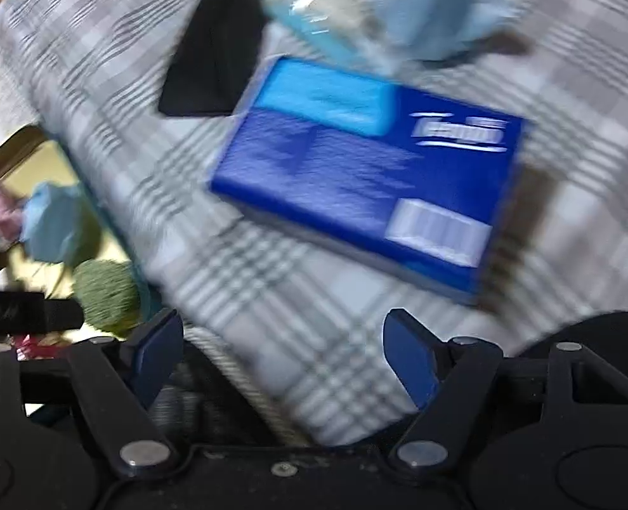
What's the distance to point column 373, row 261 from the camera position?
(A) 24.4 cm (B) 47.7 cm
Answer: (A) 24.4 cm
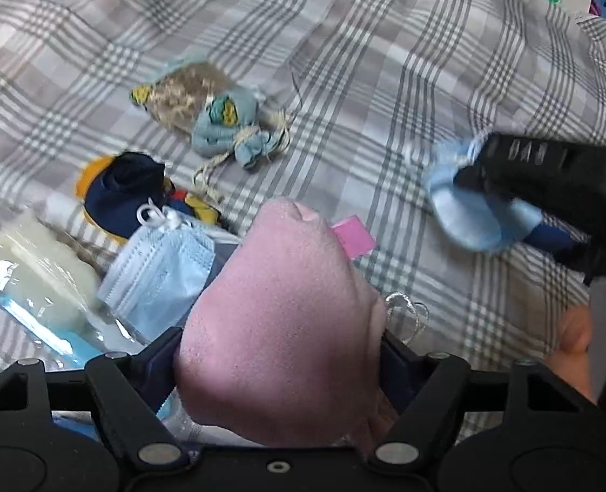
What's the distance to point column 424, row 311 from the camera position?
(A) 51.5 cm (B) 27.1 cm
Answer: (B) 27.1 cm
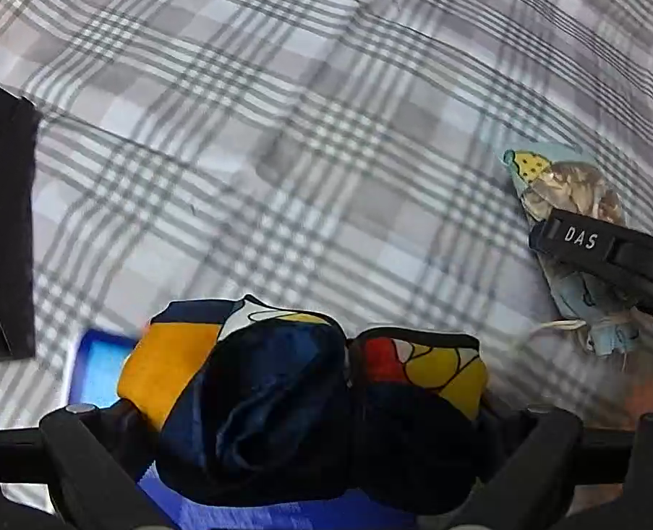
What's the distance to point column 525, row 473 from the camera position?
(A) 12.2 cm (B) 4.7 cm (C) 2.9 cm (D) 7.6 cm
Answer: (D) 7.6 cm
